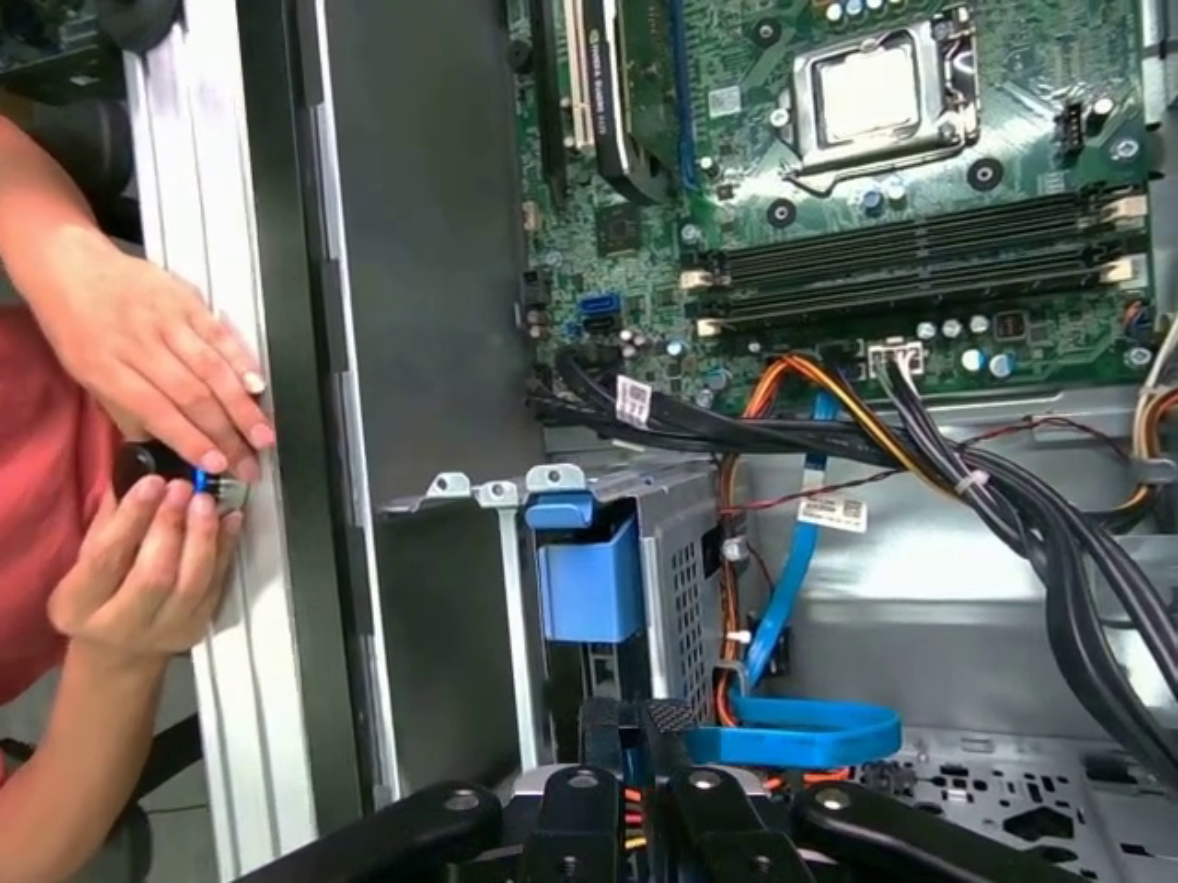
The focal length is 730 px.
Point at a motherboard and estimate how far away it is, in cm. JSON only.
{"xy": [853, 183], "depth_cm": 29.1}
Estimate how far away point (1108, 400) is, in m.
0.27
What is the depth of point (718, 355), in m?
0.32
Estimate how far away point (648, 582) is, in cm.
19.7
